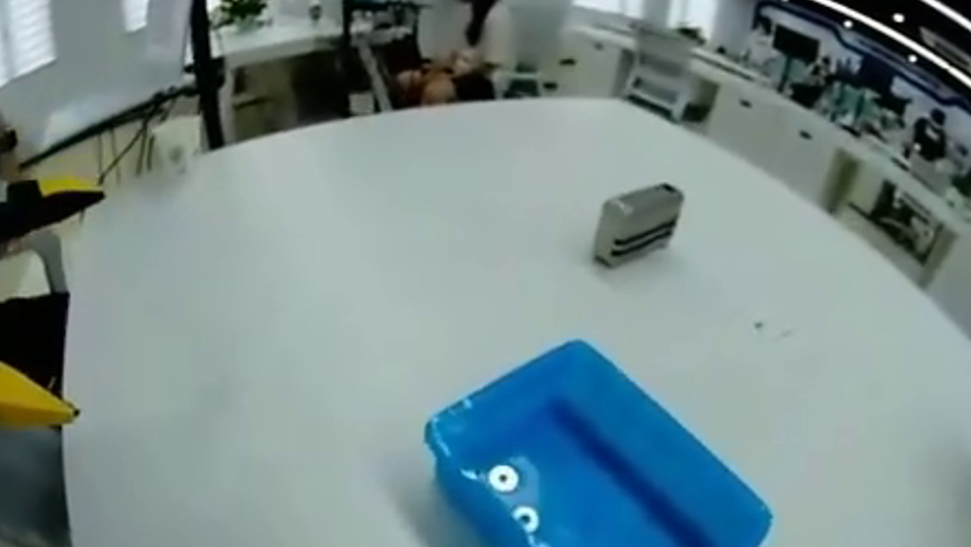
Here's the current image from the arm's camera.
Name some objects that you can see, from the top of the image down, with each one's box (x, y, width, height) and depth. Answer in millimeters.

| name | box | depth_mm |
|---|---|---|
| black monitor | [773, 26, 46, 38] | 3290 |
| gray mesh chair | [624, 29, 72, 92] | 2333 |
| white cabinet | [556, 31, 72, 66] | 2722 |
| white cabinet | [703, 88, 134, 116] | 1852 |
| gray box | [593, 185, 90, 83] | 418 |

